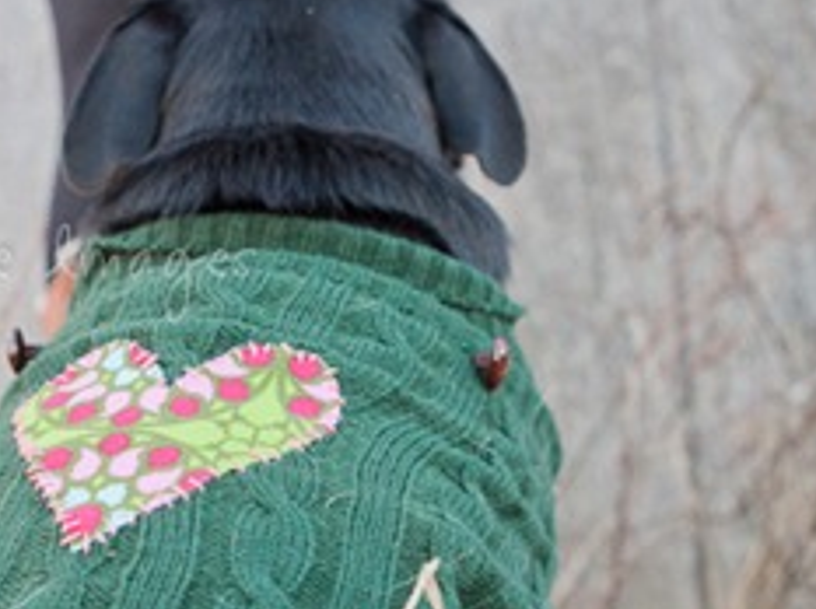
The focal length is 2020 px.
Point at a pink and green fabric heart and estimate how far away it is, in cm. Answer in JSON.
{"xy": [166, 428], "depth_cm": 65.3}
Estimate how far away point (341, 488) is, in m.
0.641
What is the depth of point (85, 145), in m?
0.931
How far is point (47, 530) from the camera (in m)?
0.638
